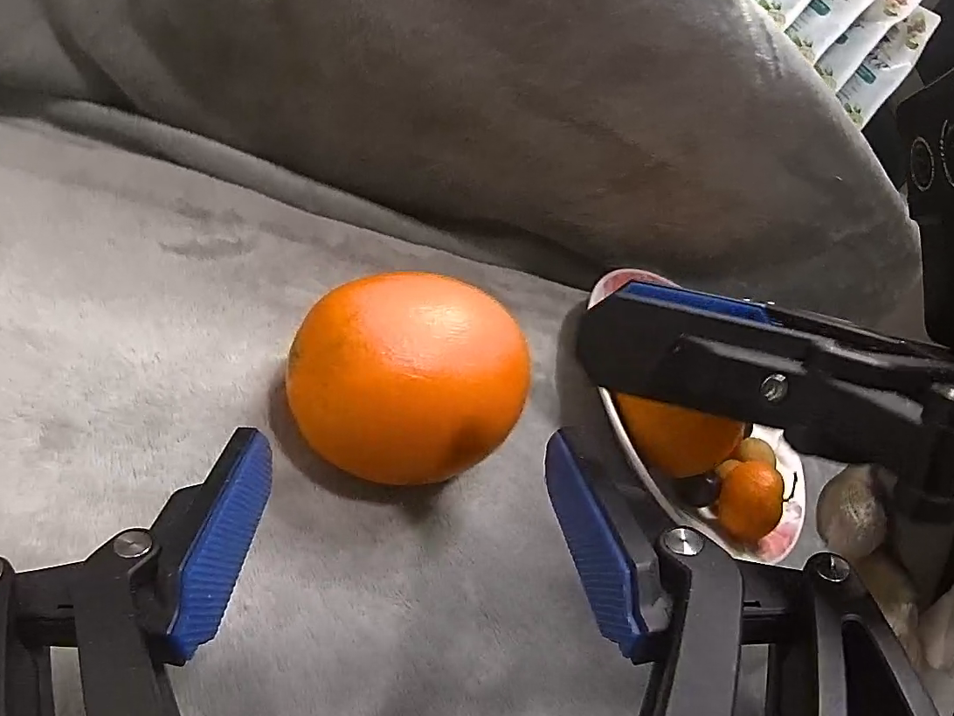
Between the grey blanket-covered backrest seen at (335,5) and the loose orange seen at (407,378), how far is it, in inches?
=> 5.3 inches.
how wide the loose orange is, in inches?
=> 2.9 inches.
Which sits in front relative to the camera, the grey blanket-covered backrest or the loose orange?
=> The loose orange.
